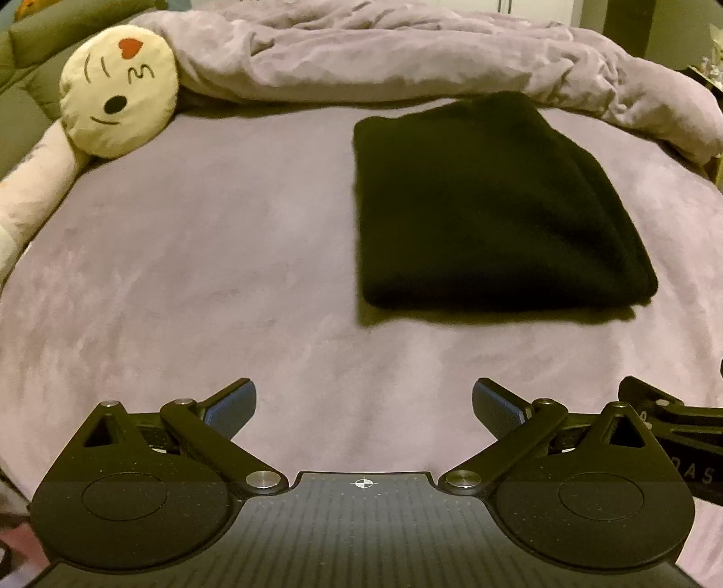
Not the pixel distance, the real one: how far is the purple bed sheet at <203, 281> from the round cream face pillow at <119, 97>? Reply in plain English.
It's about 49.4 cm.
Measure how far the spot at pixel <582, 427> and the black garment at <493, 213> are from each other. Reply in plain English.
I'd say 21.2 cm.
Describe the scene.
A folded black cloth item lies on a bed covered with a mauve sheet, with a bunched-up blanket of similar colour behind it. A round cream pillow with a cartoon face sits at the upper left. The open jaws of a gripper reach in from the bottom of the view.
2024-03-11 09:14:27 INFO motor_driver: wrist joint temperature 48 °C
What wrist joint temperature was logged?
48 °C
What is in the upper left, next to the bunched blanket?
It is a round cream pillow with a winking face and a red heart.
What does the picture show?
A gripper faces a bed with a folded black cloth item, a bunched-up mauve blanket and a round face pillow on it.
